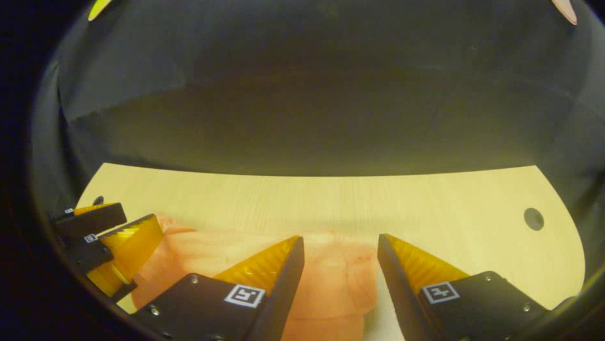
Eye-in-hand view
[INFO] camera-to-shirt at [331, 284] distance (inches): 9.0
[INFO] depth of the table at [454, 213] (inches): 11.3
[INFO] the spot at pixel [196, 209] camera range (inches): 13.6
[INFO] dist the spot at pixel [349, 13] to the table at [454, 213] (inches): 15.0
